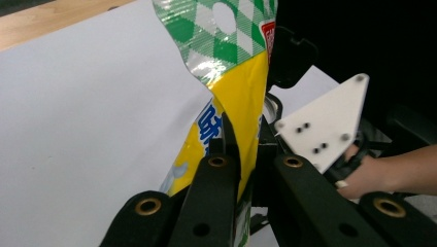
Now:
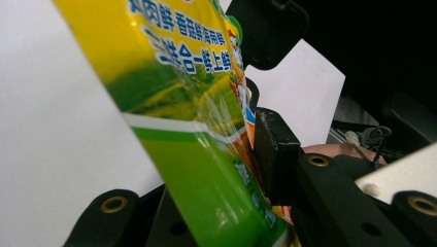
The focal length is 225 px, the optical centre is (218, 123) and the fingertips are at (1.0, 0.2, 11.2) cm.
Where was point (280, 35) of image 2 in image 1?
[297, 63]
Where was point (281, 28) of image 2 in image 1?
[298, 57]
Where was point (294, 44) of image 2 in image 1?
[307, 69]
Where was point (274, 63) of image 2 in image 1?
[292, 83]
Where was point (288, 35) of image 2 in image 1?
[302, 62]
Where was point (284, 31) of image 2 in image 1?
[300, 59]
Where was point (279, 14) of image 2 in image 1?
[296, 47]
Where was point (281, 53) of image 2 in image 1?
[298, 75]
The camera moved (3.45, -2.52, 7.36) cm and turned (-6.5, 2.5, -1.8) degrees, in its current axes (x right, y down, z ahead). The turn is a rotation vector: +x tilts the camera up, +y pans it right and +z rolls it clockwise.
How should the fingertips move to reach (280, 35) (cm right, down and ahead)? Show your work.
Same point in image 1: (297, 63)
Lens distortion: small
Corrected for the turn = (297, 63) rotated by (6.5, -2.5, 1.8) degrees = (291, 38)
Shift in x = 291 - 280 = 11 px
Pixels from centre = 291 - 218 = 73 px
Depth = (focal length · move right - pixels from centre · move ahead) / shift = (225 · 3.45 - 73 · 7.36) / 11 = (776.25 - 537.28) / 11 = 238.97 / 11 = 21.7 cm
Right of the camera ≈ 6.1 cm
Down from the camera ≈ -8.6 cm
Offset = (right, down, depth) - fingertips = (6.1, -8.6, 21.7) - (1.0, 0.2, 11.2) = (5.1, -8.8, 10.5) cm
Is that point where the fingertips would close? no
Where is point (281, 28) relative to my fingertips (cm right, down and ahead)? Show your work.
Same point in image 1: (298, 57)
Lens distortion: small, but the parallax is too slight for a reliable depth
Depth by eye ≈ 20.9 cm
Right of the camera ≈ 5.9 cm
Down from the camera ≈ -9.0 cm
Offset = (right, down, depth) - fingertips = (5.9, -9.0, 20.9) - (1.0, 0.2, 11.2) = (4.9, -9.2, 9.7) cm
Is that point where the fingertips would close? no
